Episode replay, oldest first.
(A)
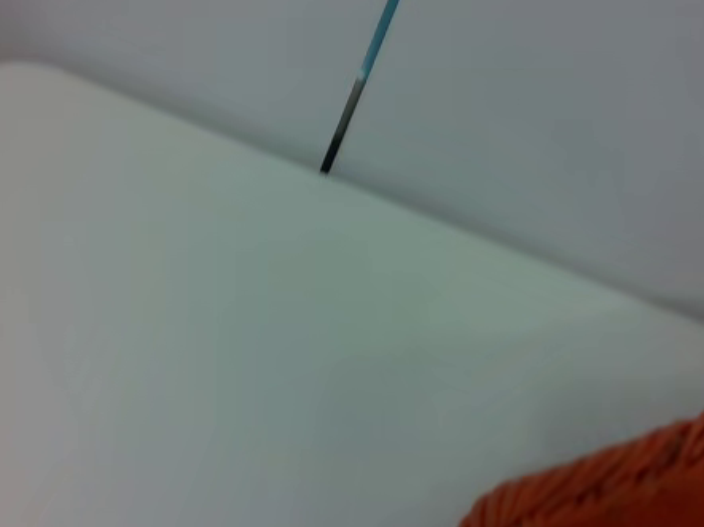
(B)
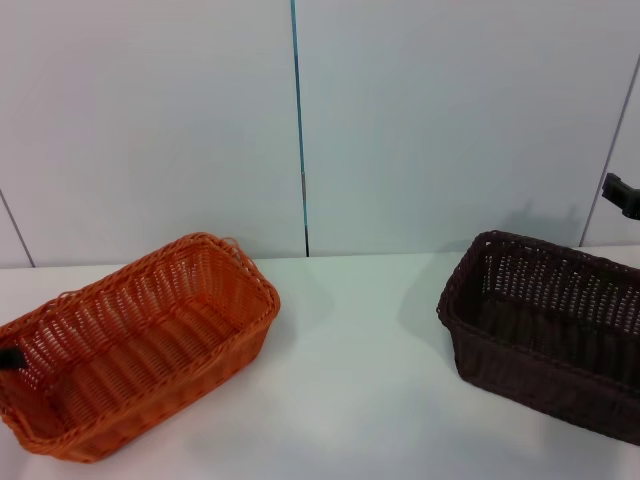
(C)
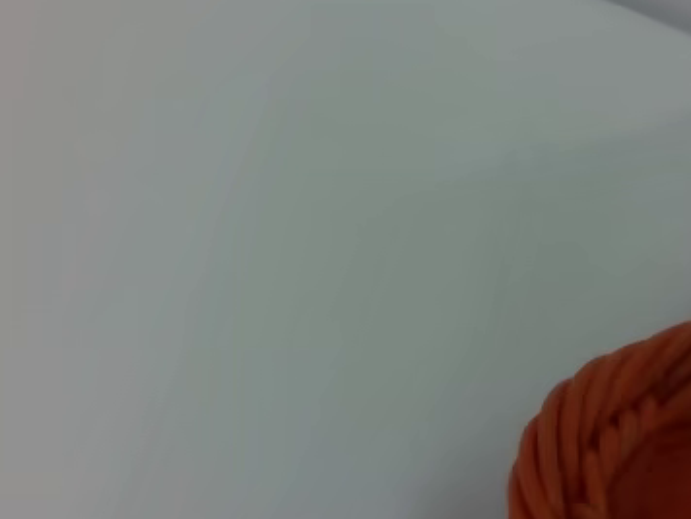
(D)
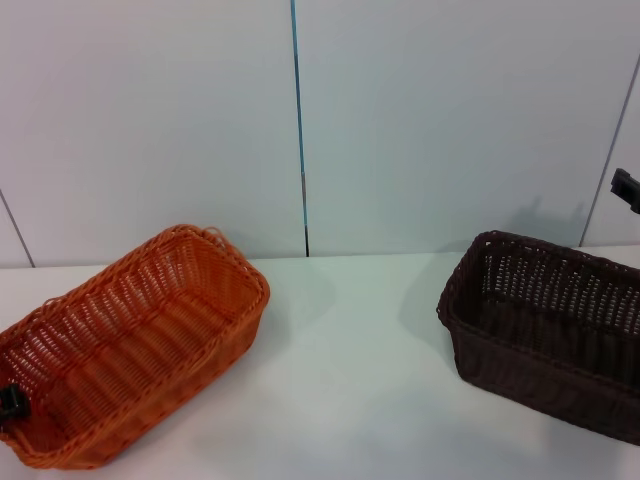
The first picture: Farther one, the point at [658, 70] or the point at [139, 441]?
the point at [658, 70]
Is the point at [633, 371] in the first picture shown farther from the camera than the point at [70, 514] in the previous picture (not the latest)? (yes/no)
yes
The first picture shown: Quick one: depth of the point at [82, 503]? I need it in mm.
approx. 293 mm
